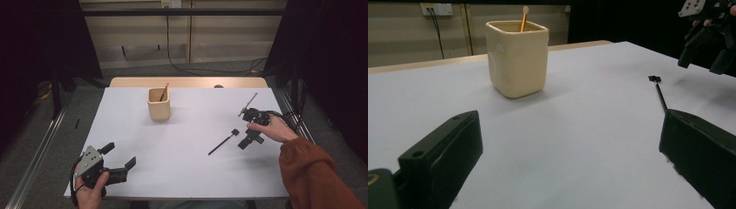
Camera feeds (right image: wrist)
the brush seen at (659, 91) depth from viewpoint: 15.1 inches.
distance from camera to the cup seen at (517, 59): 11.1 inches.
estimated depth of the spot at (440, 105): 11.5 inches.
